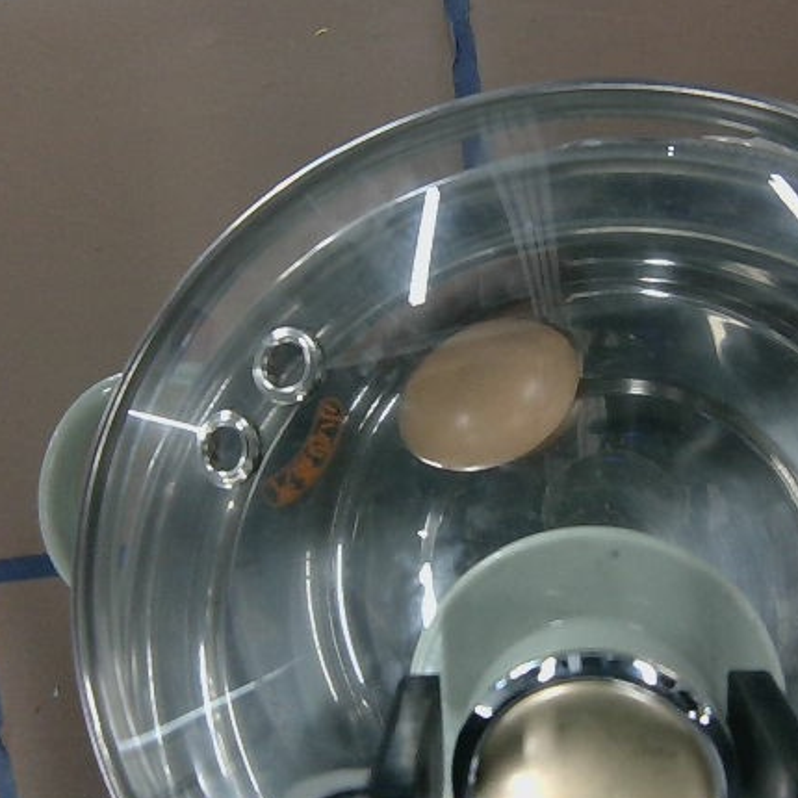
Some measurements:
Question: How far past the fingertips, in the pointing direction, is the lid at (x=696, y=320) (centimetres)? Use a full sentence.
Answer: Depth-wise, along the approach, the lid at (x=696, y=320) lies in front of the fingers by 7.5 cm.

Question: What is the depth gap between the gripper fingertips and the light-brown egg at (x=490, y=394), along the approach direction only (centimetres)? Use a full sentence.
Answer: Measured along the approach axis, the fingertips are short of the light-brown egg at (x=490, y=394) by 8.5 cm.

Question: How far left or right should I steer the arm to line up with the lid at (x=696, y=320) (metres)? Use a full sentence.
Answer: In the left-right direction, the lid at (x=696, y=320) is displaced from the claw by 0.035 m right.

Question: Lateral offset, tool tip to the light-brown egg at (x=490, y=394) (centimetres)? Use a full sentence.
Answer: To line the gripper up with the light-brown egg at (x=490, y=394), it needs to move 2.0 cm left.

